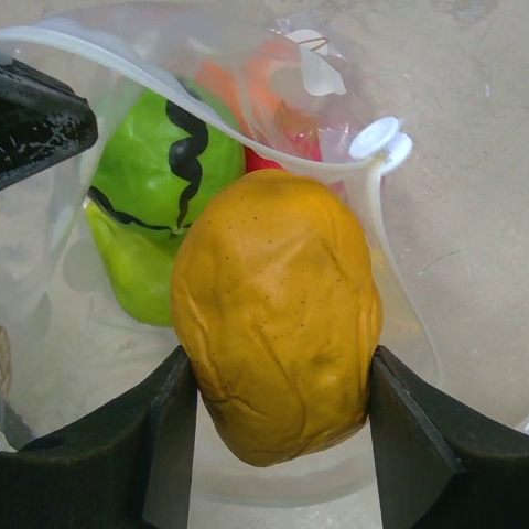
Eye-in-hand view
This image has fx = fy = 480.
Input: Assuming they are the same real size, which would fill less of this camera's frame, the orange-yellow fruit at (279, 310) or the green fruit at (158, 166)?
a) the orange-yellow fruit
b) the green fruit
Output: b
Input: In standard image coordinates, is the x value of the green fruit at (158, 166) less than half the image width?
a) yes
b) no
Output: a
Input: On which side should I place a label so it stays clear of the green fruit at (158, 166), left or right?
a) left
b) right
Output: b
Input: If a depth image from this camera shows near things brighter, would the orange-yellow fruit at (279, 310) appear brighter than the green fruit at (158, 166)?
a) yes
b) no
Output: a
